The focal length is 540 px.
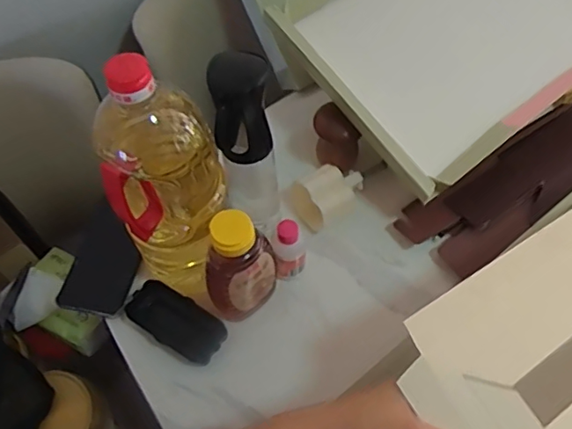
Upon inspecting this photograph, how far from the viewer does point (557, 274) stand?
0.453m

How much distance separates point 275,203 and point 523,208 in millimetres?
283

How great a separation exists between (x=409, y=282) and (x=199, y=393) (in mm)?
263

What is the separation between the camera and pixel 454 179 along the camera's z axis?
600 mm

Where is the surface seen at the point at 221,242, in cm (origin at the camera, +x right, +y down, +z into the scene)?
(-5.9, 2.5, 48.7)

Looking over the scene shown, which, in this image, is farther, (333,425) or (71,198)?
(71,198)

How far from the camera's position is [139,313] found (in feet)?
1.951

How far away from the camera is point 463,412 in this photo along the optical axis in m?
0.391

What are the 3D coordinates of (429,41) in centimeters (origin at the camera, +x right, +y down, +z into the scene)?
(19.9, -24.0, 74.5)

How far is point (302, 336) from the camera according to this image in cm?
58.3

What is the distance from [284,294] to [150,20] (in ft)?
1.432

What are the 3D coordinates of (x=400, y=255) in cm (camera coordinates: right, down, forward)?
(13.4, 4.8, 62.8)

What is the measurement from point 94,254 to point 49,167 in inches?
10.33

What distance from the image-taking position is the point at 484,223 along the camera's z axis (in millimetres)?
618

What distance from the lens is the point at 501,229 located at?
611 millimetres

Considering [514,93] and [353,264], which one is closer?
[353,264]

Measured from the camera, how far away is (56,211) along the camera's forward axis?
84.5 centimetres

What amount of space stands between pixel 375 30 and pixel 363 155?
18.2 cm

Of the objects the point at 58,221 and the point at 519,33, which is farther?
the point at 58,221

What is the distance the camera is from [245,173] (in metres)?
0.594

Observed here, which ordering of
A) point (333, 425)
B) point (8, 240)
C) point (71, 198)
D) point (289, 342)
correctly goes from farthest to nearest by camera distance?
point (71, 198) > point (8, 240) > point (289, 342) > point (333, 425)

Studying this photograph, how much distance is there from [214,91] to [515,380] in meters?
0.334

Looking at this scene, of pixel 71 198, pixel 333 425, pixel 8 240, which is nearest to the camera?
pixel 333 425
